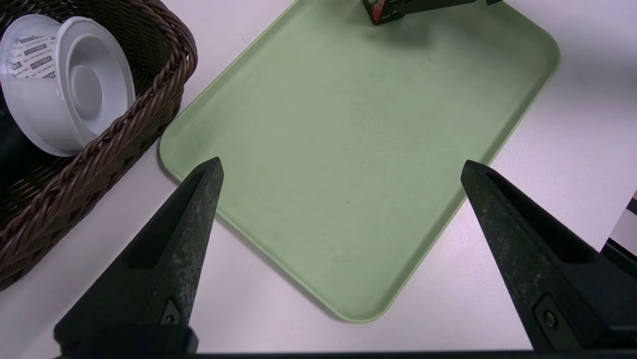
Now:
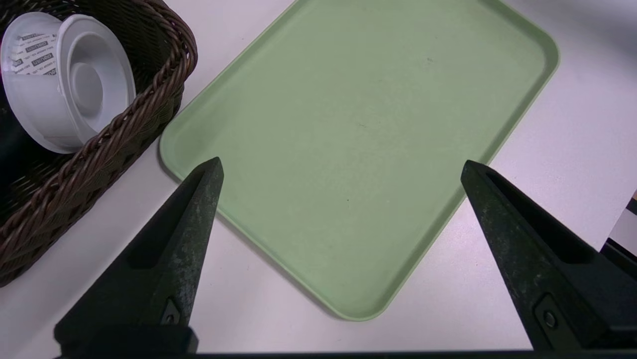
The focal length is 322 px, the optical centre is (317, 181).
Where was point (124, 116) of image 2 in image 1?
[124, 119]
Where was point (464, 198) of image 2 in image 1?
[464, 199]
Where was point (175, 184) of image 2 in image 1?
[174, 186]
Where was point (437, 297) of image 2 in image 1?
[438, 298]
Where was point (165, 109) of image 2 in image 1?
[165, 111]
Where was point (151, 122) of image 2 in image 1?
[151, 125]
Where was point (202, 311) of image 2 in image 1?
[202, 312]
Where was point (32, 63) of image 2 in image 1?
[30, 66]
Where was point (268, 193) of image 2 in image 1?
[268, 195]
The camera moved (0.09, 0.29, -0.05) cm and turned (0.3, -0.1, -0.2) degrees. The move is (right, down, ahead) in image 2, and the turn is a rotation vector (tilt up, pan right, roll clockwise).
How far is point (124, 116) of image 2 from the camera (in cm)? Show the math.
In image 1: (124, 119)
Lens distortion: small
Corrected for the turn = (124, 119) rotated by (-0.3, 0.1, 0.2) degrees = (125, 120)
Parallax in y = 120 − 116 = 4 px, too small to triangulate
Estimated depth ≈ 22.4 cm
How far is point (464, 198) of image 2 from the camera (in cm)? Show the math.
In image 1: (464, 199)
Lens distortion: small
Corrected for the turn = (464, 199) rotated by (-0.3, 0.1, 0.2) degrees = (465, 201)
Parallax in y = 201 − 198 = 3 px, too small to triangulate
Estimated depth ≈ 31.9 cm
